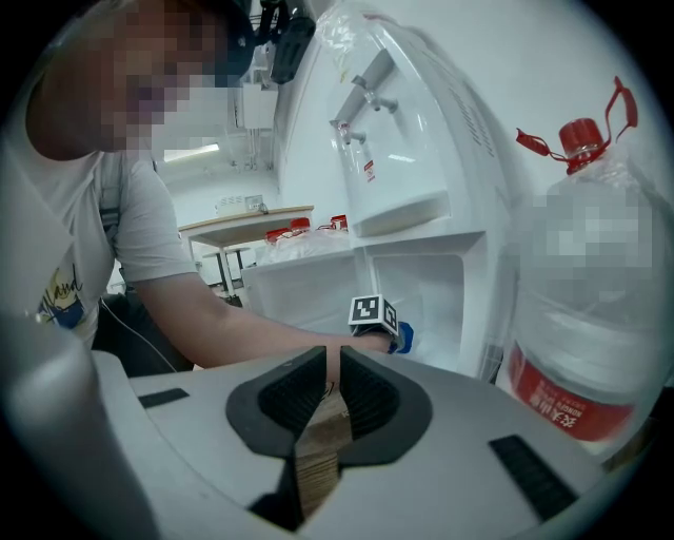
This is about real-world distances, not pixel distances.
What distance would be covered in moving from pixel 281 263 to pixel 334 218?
32.2 centimetres

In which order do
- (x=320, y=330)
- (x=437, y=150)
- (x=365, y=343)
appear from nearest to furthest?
(x=437, y=150)
(x=365, y=343)
(x=320, y=330)

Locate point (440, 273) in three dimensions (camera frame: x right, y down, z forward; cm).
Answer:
(27.3, 1.9, 38.0)

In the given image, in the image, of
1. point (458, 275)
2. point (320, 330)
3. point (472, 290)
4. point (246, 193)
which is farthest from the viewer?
point (246, 193)

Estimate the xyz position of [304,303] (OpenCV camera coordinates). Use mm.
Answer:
(-83, 91, 385)

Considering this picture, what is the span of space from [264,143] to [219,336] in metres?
2.984

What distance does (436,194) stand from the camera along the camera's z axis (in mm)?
168

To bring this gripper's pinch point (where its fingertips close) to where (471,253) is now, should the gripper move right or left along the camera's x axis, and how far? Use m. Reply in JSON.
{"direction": "right", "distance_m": 0.189}

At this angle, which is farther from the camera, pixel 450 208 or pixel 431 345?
pixel 431 345

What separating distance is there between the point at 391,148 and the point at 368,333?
0.353 m

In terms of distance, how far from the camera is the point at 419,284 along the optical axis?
437mm

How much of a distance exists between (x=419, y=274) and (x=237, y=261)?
341.1cm

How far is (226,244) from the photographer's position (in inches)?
58.77

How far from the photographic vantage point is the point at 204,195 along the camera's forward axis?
7.883 ft

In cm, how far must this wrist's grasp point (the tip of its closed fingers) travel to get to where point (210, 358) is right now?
21.0

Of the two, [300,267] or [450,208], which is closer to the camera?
[450,208]

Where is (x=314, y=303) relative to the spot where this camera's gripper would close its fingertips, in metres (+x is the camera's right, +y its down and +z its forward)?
(-0.054, 0.040, 0.289)

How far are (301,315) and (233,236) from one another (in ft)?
4.070

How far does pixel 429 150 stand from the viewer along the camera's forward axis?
18.2 centimetres

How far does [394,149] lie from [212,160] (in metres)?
3.337

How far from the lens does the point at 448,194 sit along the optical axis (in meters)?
0.160

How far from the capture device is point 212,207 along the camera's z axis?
2498 mm

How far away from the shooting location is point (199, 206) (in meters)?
2.398

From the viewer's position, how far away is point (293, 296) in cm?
37.0

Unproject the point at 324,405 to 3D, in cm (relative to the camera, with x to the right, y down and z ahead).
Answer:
(-3.7, 38.4, 35.7)

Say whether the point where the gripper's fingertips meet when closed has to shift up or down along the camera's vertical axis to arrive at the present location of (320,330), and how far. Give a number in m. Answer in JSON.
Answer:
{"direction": "down", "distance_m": 0.121}

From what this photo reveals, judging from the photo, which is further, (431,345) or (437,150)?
(431,345)
